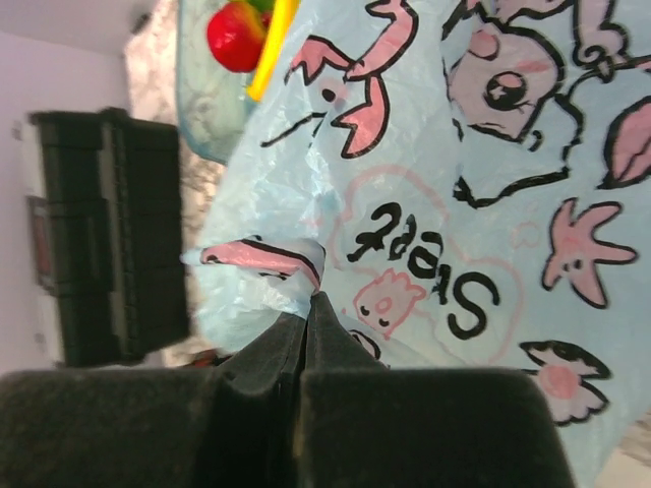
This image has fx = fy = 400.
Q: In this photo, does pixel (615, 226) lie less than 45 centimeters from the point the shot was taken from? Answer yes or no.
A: yes
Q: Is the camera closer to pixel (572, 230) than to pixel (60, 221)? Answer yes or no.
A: yes
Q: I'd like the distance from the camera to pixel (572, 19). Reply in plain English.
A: 26.7 centimeters, roughly.
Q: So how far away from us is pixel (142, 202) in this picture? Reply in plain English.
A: I'd estimate 64.1 centimeters.
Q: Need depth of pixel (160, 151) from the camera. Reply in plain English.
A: It's about 66.0 centimeters away.
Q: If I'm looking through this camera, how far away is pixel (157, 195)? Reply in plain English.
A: Looks like 66.4 centimeters.
